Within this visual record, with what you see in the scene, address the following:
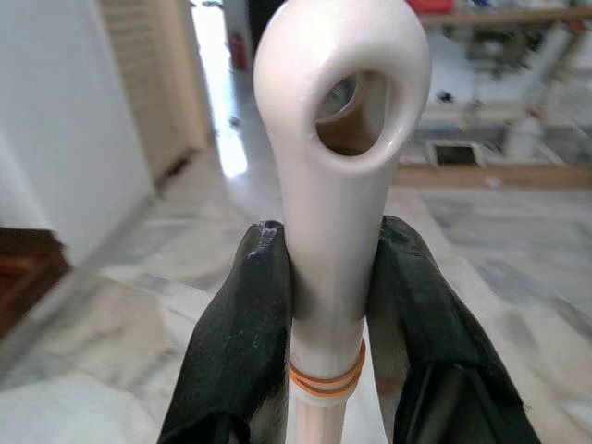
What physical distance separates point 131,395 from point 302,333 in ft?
3.315

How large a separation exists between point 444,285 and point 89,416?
1.061m

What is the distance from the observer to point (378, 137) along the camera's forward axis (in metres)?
0.068

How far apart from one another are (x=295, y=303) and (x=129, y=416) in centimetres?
99.4

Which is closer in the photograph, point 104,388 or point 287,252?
point 287,252

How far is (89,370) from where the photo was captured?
98.4 cm

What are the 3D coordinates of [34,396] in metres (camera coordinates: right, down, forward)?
(-0.655, 0.431, 0.932)

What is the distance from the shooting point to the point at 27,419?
0.888 meters

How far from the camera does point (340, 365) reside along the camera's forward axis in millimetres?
108

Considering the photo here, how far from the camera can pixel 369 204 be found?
0.072 meters

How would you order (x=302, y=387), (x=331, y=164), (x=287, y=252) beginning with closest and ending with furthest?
(x=331, y=164)
(x=287, y=252)
(x=302, y=387)

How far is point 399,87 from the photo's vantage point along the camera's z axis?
0.208 ft

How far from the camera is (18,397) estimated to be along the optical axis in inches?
36.69

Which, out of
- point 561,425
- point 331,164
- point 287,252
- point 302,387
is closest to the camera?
point 331,164

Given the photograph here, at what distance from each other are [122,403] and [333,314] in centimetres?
101.7

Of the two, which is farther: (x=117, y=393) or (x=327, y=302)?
(x=117, y=393)

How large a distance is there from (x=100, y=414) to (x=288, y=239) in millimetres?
1034

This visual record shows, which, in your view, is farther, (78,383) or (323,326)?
(78,383)

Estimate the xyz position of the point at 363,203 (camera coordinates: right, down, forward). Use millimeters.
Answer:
(12, -4, 70)

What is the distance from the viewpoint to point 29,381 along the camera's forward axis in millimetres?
967

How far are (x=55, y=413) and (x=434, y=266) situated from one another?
1107 millimetres

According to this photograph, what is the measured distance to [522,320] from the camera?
1.032m

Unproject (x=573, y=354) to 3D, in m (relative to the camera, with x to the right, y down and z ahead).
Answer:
(0.687, 0.334, 0.948)
